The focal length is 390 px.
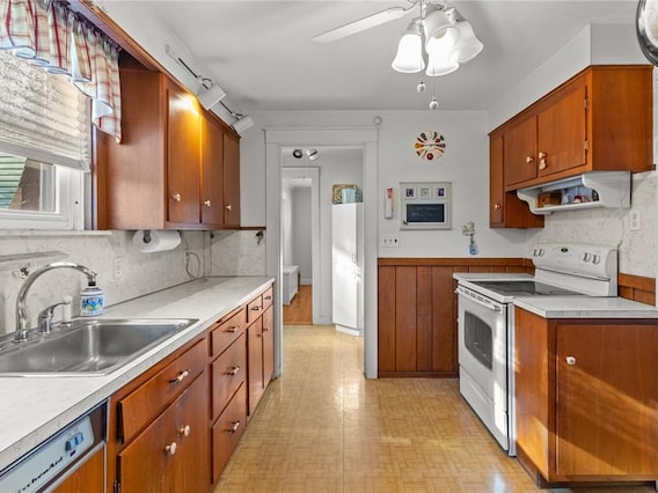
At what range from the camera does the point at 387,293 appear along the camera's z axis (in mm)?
3473

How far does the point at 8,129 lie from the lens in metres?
1.44

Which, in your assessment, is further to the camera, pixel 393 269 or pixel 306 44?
pixel 393 269

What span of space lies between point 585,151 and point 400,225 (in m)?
1.65

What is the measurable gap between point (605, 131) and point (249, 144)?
2639 millimetres

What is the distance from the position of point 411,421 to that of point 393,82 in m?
2.36

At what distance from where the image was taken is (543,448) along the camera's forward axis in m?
1.88

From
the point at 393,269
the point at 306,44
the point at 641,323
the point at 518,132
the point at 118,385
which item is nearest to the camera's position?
the point at 118,385

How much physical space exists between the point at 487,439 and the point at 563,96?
2094 mm

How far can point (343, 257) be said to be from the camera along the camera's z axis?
16.6ft

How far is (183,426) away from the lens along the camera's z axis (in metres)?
1.53

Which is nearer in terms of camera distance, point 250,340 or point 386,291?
point 250,340

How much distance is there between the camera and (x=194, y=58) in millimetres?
2403

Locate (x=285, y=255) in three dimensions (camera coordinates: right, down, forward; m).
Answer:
(-0.94, 0.19, 8.59)

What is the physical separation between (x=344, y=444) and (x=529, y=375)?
1.14m

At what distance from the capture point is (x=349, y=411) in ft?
9.21

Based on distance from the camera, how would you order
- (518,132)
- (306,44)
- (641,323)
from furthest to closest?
(518,132), (306,44), (641,323)

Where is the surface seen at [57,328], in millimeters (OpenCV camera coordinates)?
(-1071, 322, 1590)

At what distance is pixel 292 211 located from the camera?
9.29m

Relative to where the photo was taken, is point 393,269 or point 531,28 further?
point 393,269

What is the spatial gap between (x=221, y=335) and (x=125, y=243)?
81cm

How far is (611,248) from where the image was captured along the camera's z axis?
2156 mm

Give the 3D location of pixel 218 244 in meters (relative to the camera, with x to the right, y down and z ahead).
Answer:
(-0.97, -0.02, 3.51)
